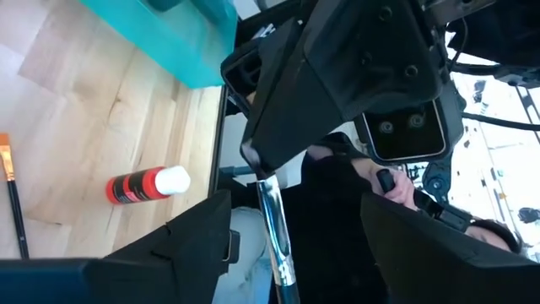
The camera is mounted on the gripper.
Which side of the white cap at [174, 181] would you tap to send it toward the middle of the picture, left or right?
left
Nudging the white cap at [174, 181] sideways with fingers on its right side in the camera's view: toward the gripper or away from the gripper?
away from the gripper
A laser rangefinder at the camera fires one pulse that strikes both the bright metal ferrule and the white cap at [174, 181]. Does the reflection off the bright metal ferrule come back later?
no
Does reaching the white cap at [174, 181] with the camera take a longer move than reaching the bright metal ferrule?
yes
